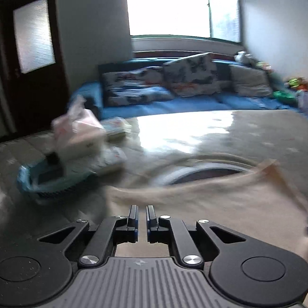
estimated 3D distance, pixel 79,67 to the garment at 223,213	2.00 metres
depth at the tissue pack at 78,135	0.25 metres
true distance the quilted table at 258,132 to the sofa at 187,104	1.19 metres
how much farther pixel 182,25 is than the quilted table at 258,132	1.85 metres
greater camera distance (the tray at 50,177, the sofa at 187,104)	the sofa
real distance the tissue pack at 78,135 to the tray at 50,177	0.08 metres
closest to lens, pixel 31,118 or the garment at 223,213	the garment at 223,213
